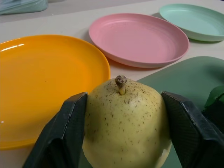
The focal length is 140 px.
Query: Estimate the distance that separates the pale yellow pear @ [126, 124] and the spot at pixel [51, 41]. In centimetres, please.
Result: About 23.1 centimetres apart.
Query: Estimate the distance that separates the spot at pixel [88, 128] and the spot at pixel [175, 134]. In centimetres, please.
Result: About 5.1 centimetres apart.
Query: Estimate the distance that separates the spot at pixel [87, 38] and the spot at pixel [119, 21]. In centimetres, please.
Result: About 9.6 centimetres apart.
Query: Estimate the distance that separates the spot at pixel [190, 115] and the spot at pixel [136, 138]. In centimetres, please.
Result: About 3.0 centimetres apart.
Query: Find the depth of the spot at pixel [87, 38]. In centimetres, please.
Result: The camera is 28.6 centimetres from the spot at pixel [87, 38].
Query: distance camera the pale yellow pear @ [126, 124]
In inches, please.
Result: It's 3.0 inches away.
